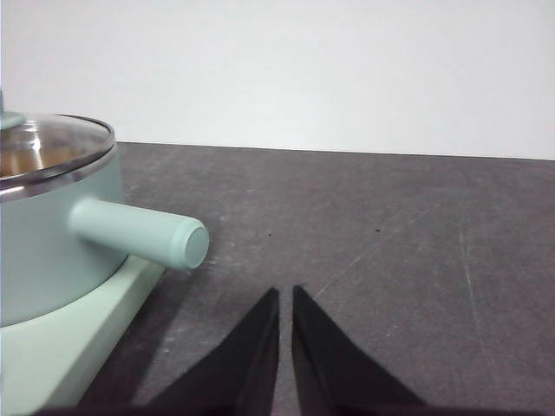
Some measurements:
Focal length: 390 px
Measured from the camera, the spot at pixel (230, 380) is 3 in away.
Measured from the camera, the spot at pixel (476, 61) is 25 in away.
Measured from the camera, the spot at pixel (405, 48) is 25 in away.
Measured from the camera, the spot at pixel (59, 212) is 9 in away.
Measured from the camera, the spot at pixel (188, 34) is 26 in away.
